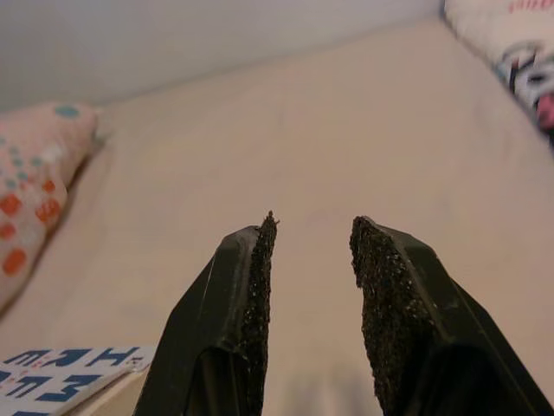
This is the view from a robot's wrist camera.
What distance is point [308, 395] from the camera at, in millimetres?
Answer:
249 millimetres
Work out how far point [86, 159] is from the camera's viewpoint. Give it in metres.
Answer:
0.697 metres
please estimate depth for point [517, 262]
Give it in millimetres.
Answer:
284 millimetres
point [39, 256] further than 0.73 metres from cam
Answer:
no
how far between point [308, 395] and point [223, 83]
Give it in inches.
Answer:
27.9 inches
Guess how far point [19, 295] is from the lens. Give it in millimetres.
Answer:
450 millimetres
